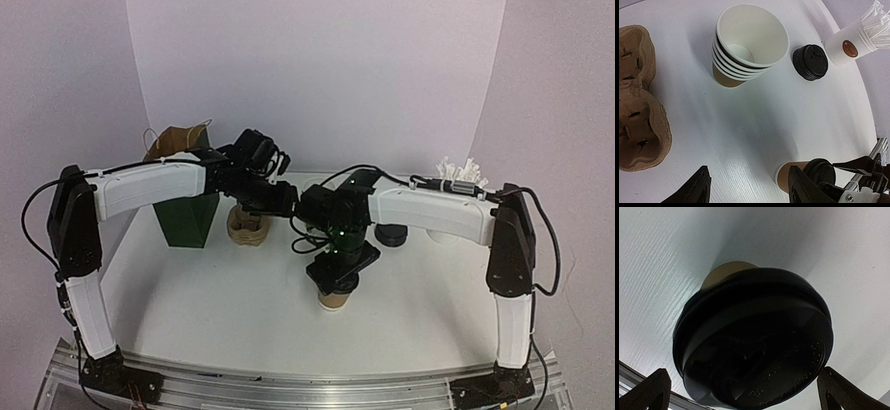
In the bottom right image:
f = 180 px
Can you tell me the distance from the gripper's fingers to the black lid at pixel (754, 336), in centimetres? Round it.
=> approximately 4cm
